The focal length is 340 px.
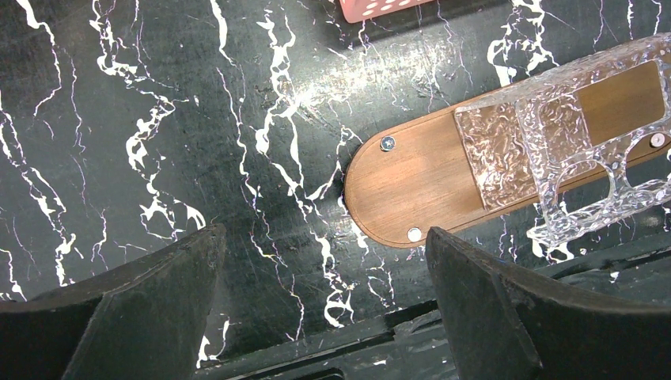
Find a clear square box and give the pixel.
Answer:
(570, 134)

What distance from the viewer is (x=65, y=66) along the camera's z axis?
27.4 cm

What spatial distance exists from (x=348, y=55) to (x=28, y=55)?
0.258m

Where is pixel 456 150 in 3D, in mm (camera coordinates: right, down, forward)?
(103, -35, 276)

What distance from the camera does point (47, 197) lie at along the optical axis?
0.287 metres

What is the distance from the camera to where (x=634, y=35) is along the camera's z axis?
11.80 inches

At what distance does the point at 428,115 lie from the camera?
0.271 meters

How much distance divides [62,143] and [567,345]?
1.156 ft

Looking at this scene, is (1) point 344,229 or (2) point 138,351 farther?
(1) point 344,229

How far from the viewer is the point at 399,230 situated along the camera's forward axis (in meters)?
0.283

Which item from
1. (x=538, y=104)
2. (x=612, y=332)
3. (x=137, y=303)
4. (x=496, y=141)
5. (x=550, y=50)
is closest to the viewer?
(x=612, y=332)

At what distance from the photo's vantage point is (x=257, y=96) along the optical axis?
0.287 m

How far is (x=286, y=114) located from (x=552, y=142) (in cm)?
19.4

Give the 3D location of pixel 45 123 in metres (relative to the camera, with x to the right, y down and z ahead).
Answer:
(-0.234, -0.057, 0.279)

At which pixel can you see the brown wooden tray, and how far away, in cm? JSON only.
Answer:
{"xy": [419, 179], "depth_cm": 27.7}

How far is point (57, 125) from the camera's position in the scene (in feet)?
0.917

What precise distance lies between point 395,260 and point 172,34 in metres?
0.270

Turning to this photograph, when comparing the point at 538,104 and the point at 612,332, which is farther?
the point at 538,104

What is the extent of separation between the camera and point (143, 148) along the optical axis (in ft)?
0.940
